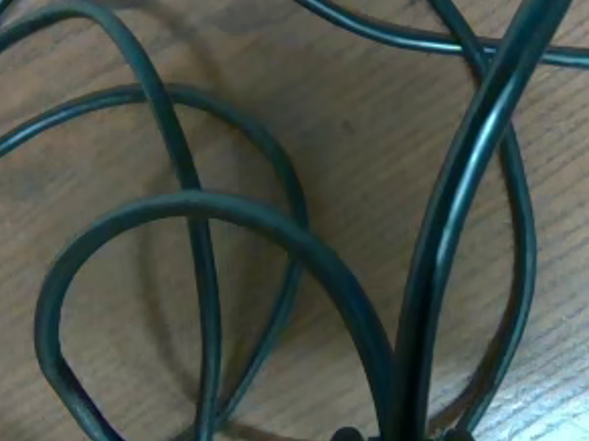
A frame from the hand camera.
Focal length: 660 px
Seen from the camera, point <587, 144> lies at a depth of 165 millimeters.
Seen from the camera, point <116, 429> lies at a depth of 192 millimeters.
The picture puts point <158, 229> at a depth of 194 millimeters.
